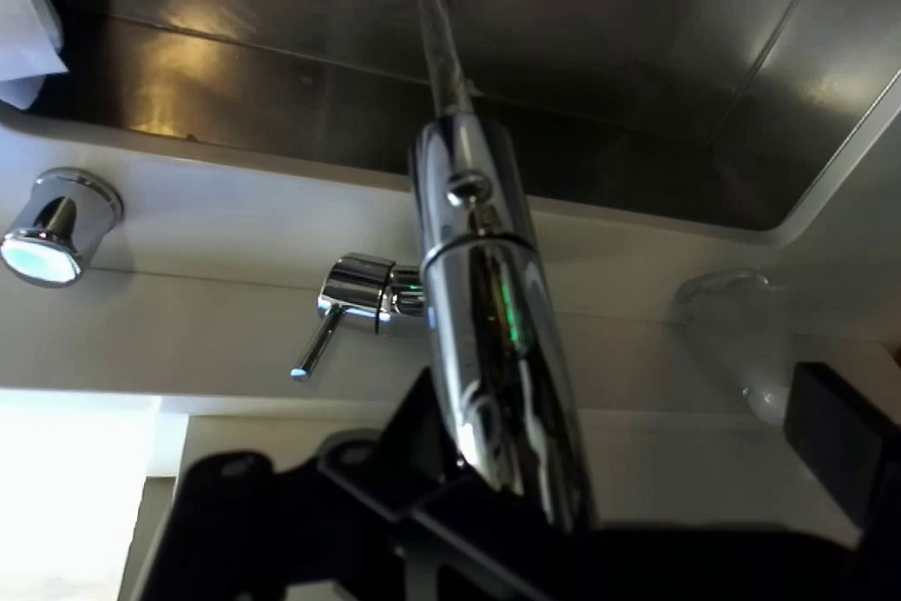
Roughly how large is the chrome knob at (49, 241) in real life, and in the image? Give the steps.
True size: about 7.1 cm
Endpoints: (25, 279), (94, 176)
Apparent size = sqrt((94 - 25)^2 + (279 - 176)^2) = 124 px
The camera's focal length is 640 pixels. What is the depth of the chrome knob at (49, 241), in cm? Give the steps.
Depth = focal length * true size / apparent size = 640 * 7.1 / 124 = 36.6 cm
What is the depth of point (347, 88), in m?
0.507
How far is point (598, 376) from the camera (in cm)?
51.4
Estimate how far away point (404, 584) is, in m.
0.109
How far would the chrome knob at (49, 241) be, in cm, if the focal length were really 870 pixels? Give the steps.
Depth = focal length * true size / apparent size = 870 * 7.1 / 124 = 49.8 cm
